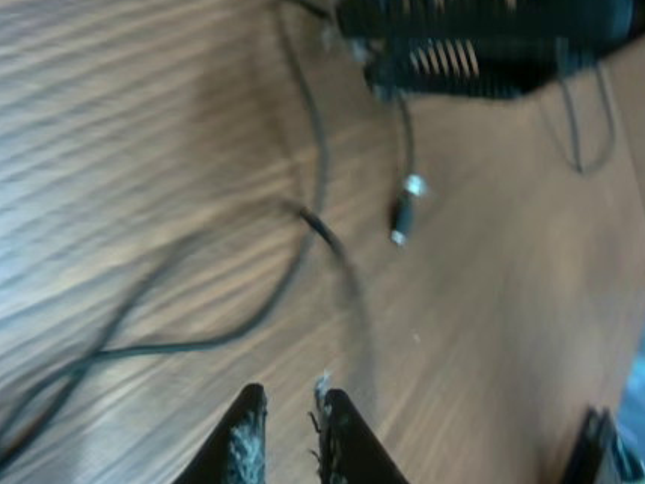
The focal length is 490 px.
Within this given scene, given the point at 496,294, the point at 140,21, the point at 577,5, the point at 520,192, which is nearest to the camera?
the point at 577,5

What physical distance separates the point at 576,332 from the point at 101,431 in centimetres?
48.3

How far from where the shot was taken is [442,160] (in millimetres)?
370

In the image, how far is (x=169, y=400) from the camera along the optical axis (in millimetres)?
199

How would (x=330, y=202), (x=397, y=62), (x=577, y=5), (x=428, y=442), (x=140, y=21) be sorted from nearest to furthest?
(x=577, y=5), (x=140, y=21), (x=397, y=62), (x=330, y=202), (x=428, y=442)

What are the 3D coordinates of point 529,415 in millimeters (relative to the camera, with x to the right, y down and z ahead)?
(175, 147, 422)

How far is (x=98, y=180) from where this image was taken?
18.8 cm

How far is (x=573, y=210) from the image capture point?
21.68 inches

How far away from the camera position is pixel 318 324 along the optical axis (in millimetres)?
262

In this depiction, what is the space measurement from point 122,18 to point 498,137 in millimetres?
338

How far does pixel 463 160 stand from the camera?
1.285 feet

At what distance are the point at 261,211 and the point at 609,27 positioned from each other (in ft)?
0.523

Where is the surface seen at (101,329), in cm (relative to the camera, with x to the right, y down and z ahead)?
(-8.4, 3.3, 18.3)

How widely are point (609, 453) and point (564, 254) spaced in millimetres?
192

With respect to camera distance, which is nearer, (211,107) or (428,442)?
(211,107)

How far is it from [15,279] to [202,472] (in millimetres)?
138

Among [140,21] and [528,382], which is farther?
[528,382]

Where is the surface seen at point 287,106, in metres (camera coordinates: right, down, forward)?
(-0.019, -0.073, 0.264)

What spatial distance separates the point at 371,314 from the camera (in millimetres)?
294

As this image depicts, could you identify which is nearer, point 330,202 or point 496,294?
point 330,202

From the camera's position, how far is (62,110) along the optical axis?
181 mm

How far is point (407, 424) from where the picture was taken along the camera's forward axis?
1.007 feet

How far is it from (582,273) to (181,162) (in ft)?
1.592
